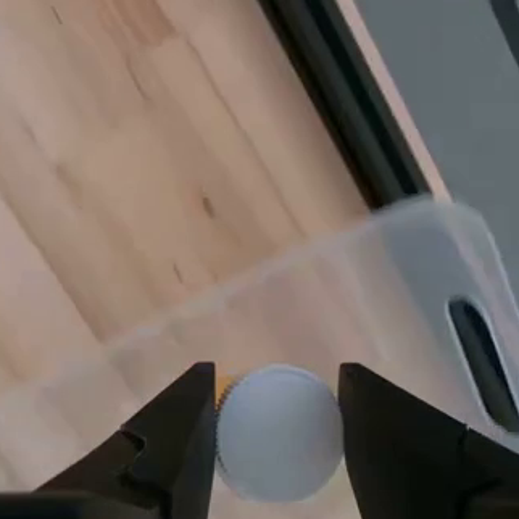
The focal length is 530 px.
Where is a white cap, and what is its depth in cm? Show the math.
Location: (279, 427)
Opposite edges: (279, 365), (279, 502)
Size in the image = 502 − 365 = 137 px
Actual size ≈ 2.8 cm
Distance from the camera = focal length × actual size / size in the image = 530 × 2.8 / 137 = 10.8 cm
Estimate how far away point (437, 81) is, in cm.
120.4
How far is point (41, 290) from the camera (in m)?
0.20
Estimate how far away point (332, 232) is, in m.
0.24
